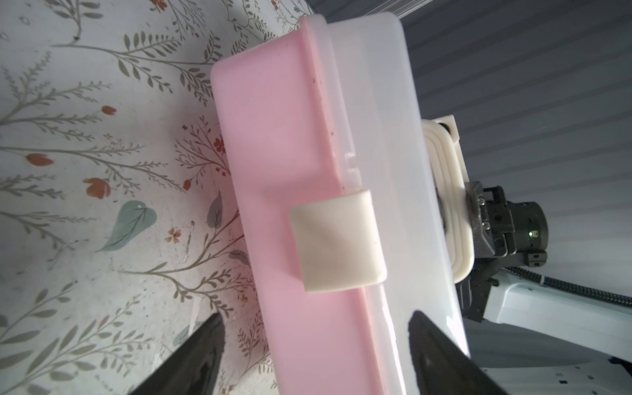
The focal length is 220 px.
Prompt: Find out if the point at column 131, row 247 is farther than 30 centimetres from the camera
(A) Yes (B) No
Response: B

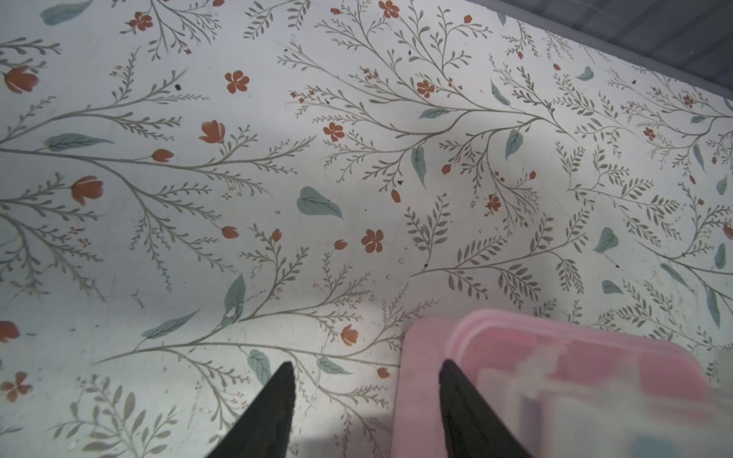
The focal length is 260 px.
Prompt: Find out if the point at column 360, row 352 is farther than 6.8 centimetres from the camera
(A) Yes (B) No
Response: A

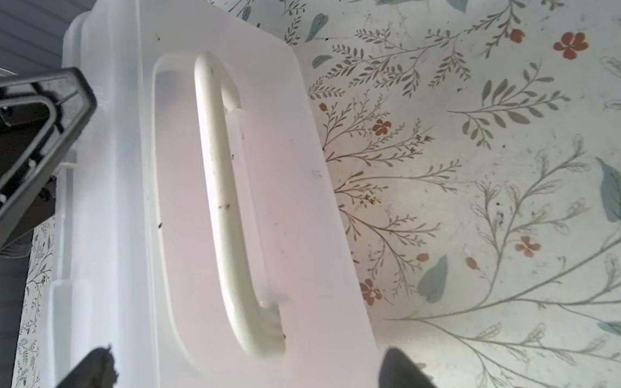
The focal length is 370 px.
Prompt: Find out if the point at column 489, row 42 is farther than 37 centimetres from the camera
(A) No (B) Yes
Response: A

